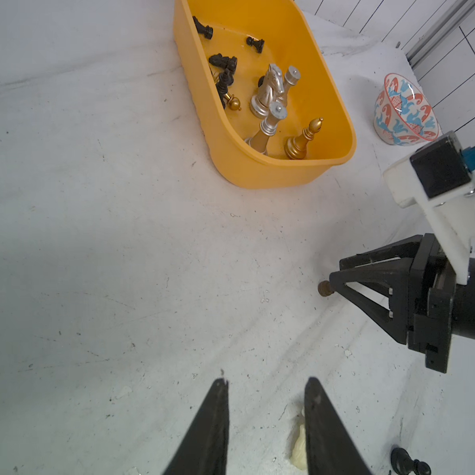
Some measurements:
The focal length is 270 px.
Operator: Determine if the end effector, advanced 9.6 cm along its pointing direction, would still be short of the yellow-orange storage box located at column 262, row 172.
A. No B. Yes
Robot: B
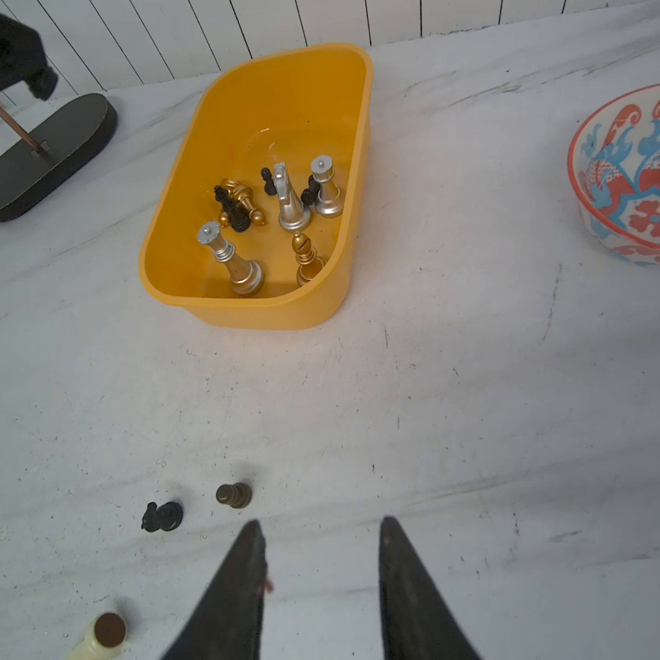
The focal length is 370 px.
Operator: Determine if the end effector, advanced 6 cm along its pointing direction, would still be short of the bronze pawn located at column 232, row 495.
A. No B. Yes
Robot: B
